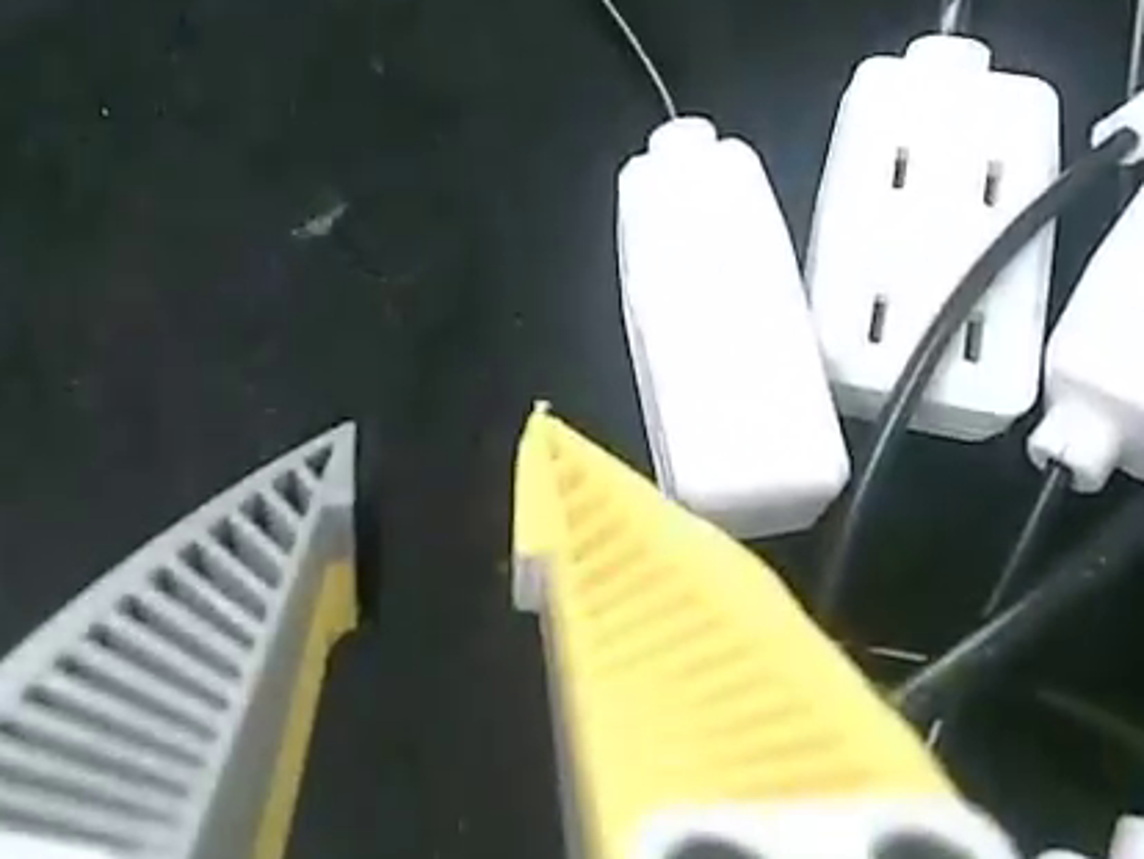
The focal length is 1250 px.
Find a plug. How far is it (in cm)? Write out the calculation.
Position in the image: (730, 382)
Edge pixels: (663, 126), (770, 535)
Span in the image = √((770 − 663)² + (535 − 126)²) = 423 px
True span ≈ 5.3 cm
Depth = focal length × true span / span in the image = 1250 × 5.3 / 423 = 15.7 cm
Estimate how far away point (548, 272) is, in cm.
18.1
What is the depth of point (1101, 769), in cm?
15.3
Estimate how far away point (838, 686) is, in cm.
9.1
